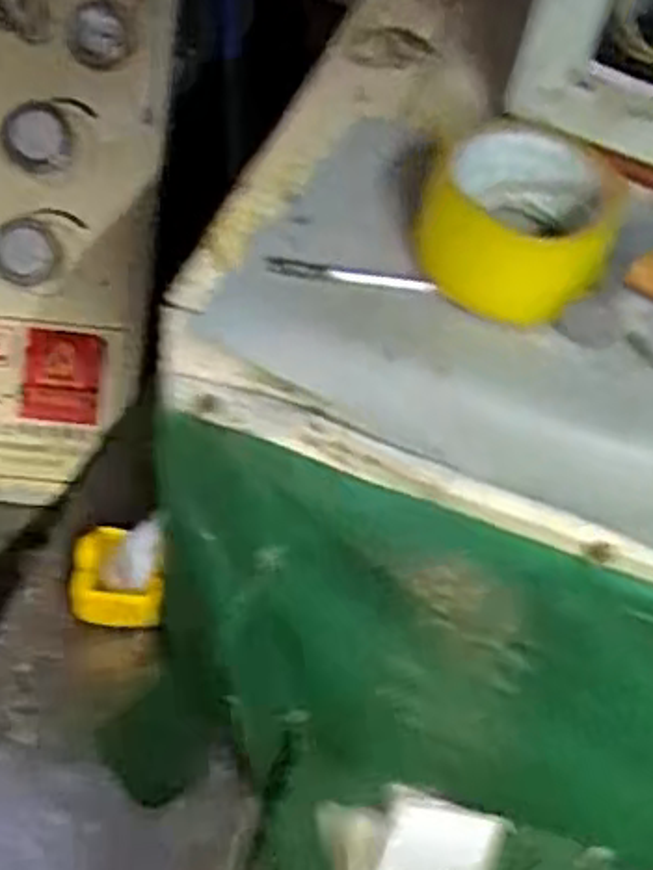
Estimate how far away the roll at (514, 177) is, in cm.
51.4
